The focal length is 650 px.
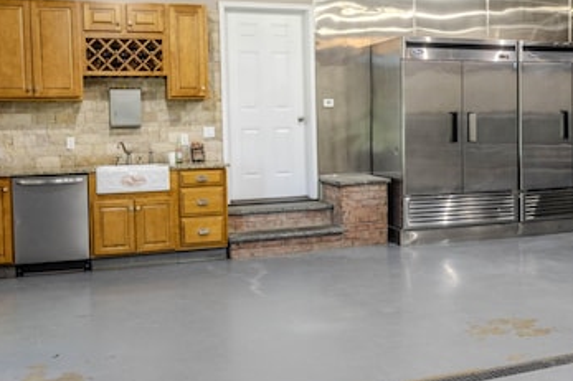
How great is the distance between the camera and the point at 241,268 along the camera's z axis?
6100 mm

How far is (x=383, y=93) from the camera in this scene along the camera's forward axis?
281 inches

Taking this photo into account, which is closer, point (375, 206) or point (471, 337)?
point (471, 337)

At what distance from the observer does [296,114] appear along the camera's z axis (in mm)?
7389

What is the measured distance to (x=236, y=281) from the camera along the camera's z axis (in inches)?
221

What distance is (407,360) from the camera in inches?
141

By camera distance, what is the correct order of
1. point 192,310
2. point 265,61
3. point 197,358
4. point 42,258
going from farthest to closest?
point 265,61 > point 42,258 > point 192,310 > point 197,358

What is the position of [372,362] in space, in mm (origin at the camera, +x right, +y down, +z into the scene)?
(476, 936, 3586)

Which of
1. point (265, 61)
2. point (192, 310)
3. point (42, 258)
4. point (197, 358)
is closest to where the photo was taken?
point (197, 358)

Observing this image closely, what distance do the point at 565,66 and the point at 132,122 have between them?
4858 mm

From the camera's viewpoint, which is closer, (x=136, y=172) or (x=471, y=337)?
(x=471, y=337)

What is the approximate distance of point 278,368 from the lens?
359 centimetres

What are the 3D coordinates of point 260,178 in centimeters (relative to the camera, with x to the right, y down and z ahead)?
(-28, -14, 734)

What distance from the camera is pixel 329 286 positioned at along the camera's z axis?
528 cm

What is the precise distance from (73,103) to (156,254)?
5.65ft

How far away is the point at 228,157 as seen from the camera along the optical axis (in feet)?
23.4

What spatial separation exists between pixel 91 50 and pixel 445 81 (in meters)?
3.59

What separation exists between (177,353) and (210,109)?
11.7 feet

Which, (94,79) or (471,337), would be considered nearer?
(471,337)

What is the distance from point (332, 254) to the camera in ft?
21.3

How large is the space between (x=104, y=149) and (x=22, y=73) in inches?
41.0

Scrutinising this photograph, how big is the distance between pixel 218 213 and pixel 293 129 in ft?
4.96

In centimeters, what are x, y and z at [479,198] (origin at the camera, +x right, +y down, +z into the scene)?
(215, 9, 705)
